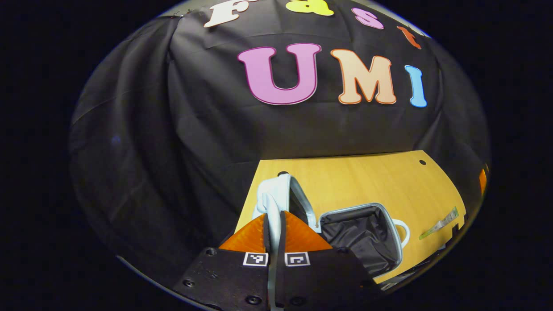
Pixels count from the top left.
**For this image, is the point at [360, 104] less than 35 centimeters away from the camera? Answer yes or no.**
No

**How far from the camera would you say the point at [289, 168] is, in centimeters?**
66.7 centimeters

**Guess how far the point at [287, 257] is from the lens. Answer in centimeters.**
6.2 centimeters

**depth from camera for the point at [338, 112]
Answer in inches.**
21.9 inches

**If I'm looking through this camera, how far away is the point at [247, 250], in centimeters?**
7.4 centimeters

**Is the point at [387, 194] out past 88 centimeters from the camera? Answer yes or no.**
No

